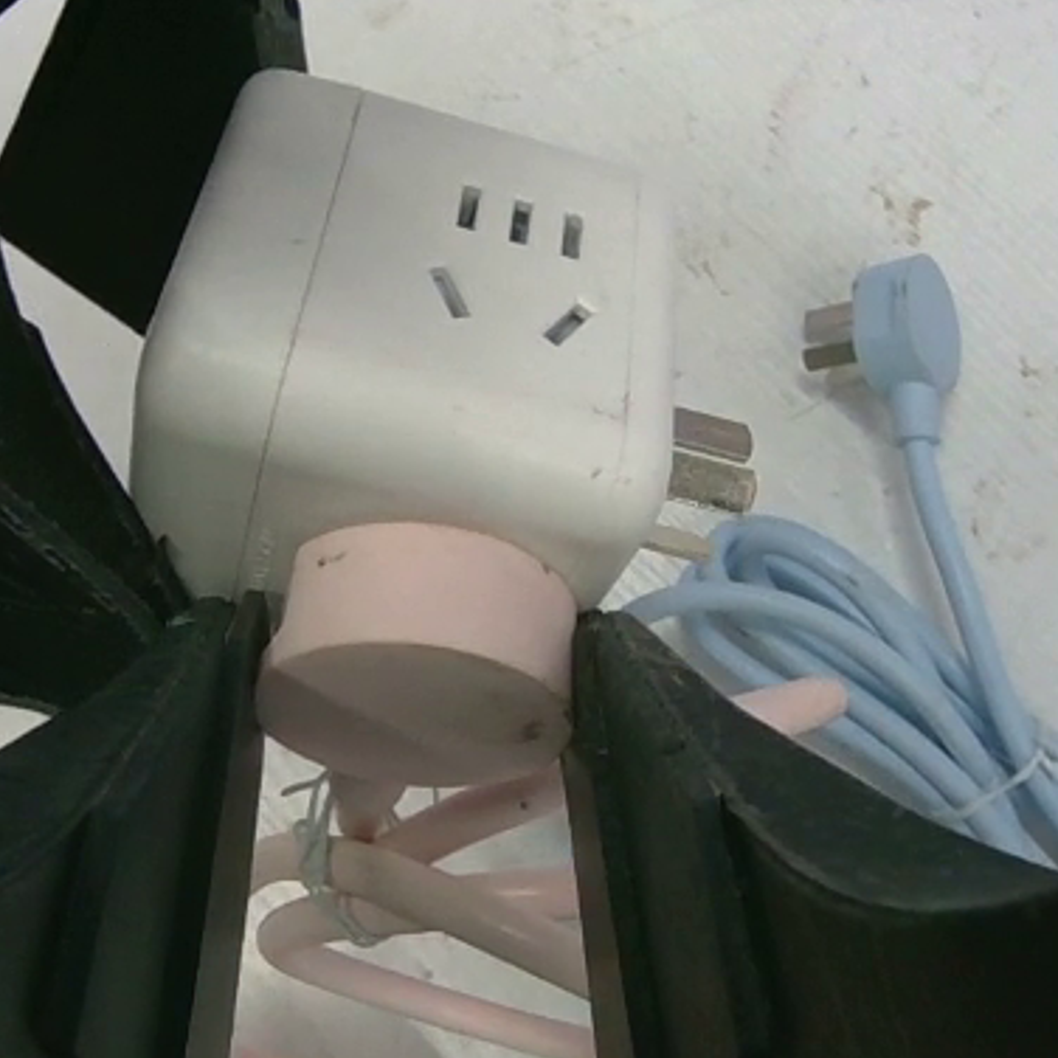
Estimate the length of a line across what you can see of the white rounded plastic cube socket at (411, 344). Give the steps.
True size ~ 5.7 cm
Edges: (149, 326), (671, 363)
Apparent size = sqrt((671 - 149)**2 + (363 - 326)**2) = 523 px
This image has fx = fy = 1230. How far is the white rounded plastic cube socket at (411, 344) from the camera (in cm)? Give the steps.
Depth = focal length * true size / apparent size = 1230 * 5.7 / 523 = 13.4 cm
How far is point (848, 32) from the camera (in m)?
0.367
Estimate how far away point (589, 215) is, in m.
0.147
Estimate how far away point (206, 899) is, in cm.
12.1
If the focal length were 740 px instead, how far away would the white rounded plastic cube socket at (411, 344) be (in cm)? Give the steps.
Depth = focal length * true size / apparent size = 740 * 5.7 / 523 = 8.1 cm
